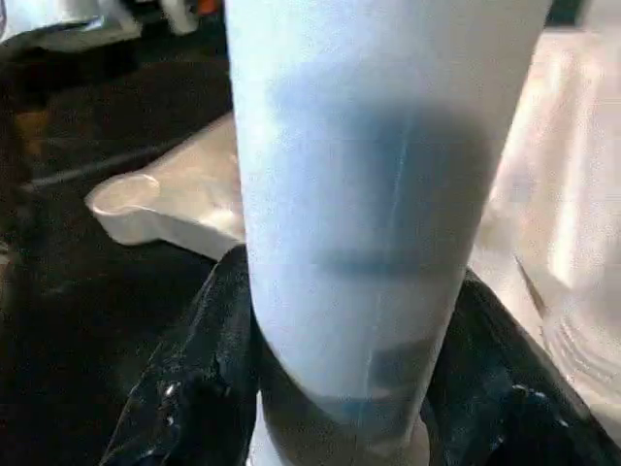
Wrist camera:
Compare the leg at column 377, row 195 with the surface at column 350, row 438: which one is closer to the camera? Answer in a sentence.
The leg at column 377, row 195 is in front.

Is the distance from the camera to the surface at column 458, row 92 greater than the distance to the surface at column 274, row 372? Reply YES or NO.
NO

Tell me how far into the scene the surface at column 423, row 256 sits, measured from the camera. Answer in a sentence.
The camera is 53 millimeters from the surface at column 423, row 256.

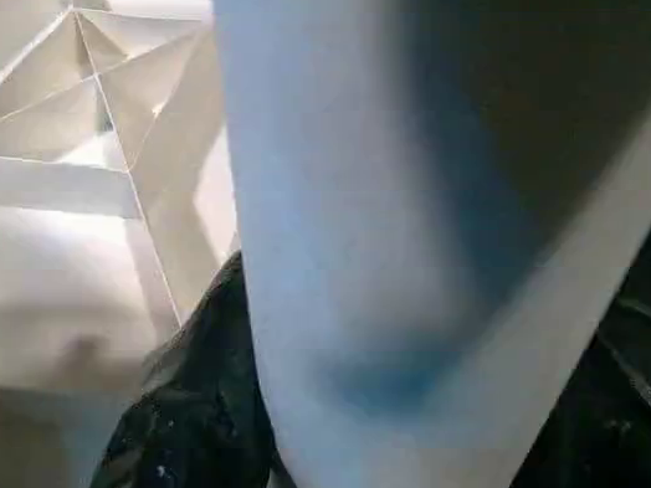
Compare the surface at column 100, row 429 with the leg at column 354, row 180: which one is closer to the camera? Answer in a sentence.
The leg at column 354, row 180 is in front.

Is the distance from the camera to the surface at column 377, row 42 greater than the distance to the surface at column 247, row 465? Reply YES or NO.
NO

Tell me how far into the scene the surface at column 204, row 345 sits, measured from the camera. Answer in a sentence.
The camera is 74 millimeters from the surface at column 204, row 345.

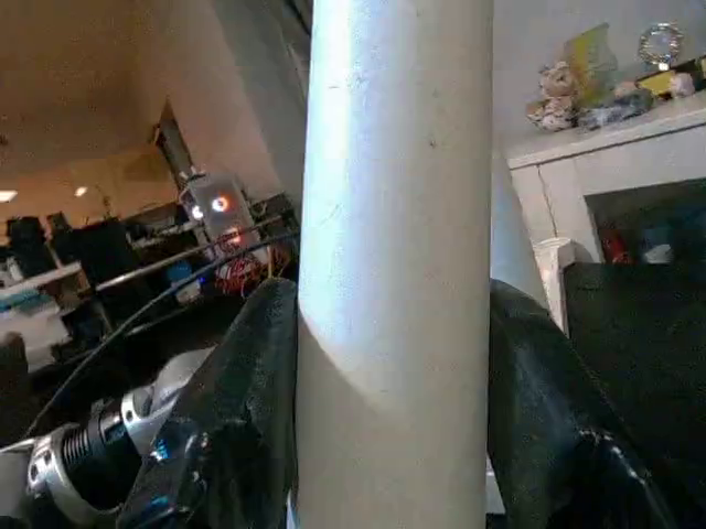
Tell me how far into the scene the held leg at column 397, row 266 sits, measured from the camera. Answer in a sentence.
The camera is 80 millimeters from the held leg at column 397, row 266.

